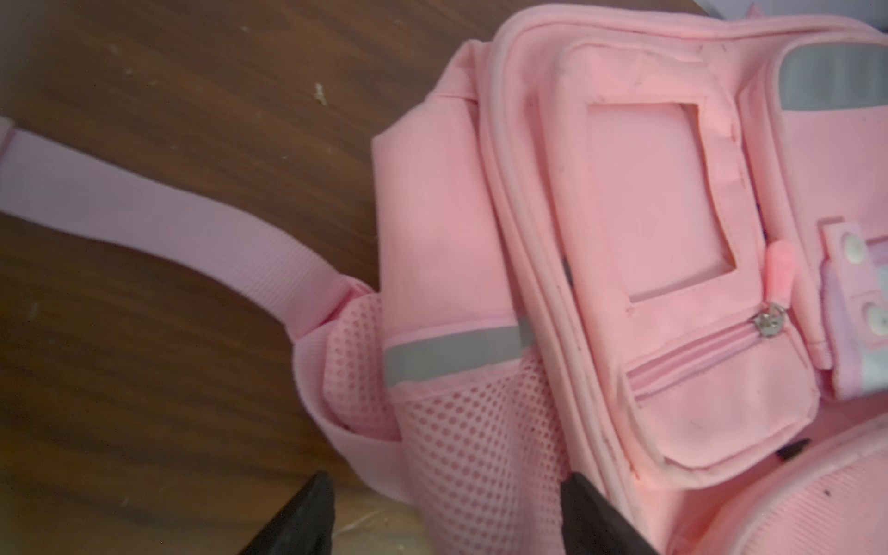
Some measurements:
How far to the side of the end effector does the grey strip at [436, 357] lie? Measure in centimetres. Reply in plain English.
Answer: The side-to-side move that centers the gripper on the grey strip at [436, 357] is 0.2 cm to the left.
